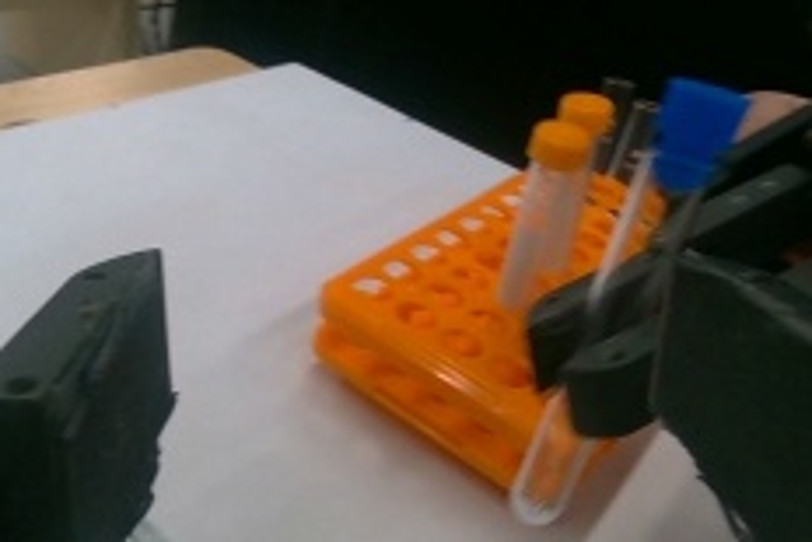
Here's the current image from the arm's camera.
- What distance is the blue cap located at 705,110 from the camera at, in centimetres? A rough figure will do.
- Looks like 15 cm.
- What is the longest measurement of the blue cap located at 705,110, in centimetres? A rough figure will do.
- 2 cm end to end.
